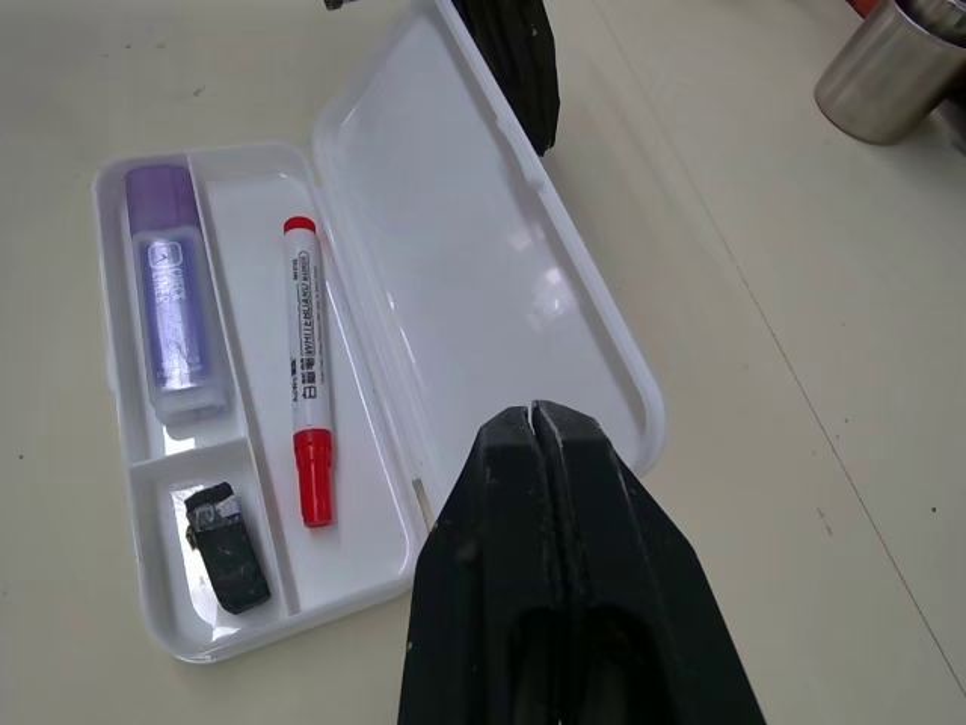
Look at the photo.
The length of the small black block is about 40 mm.
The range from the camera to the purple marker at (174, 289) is 224 mm.
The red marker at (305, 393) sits 217 mm from the camera.
